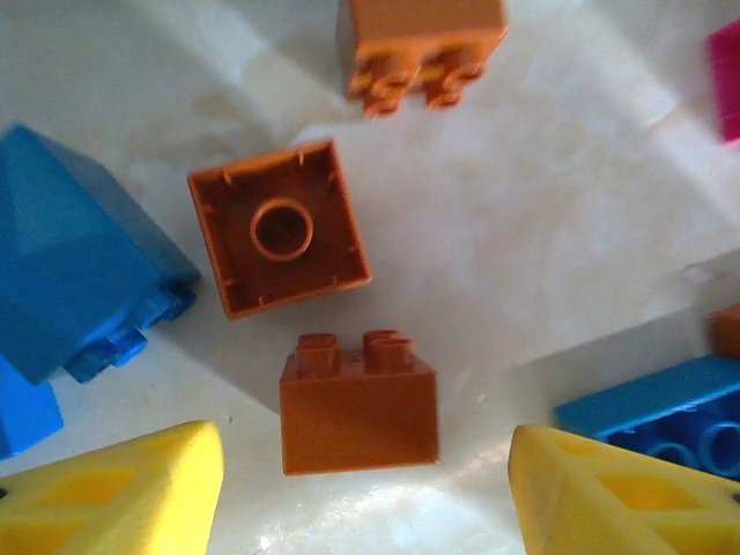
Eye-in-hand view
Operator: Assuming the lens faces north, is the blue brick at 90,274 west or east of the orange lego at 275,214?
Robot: West.
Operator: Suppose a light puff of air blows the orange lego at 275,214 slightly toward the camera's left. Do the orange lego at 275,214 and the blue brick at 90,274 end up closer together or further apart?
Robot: Closer together.
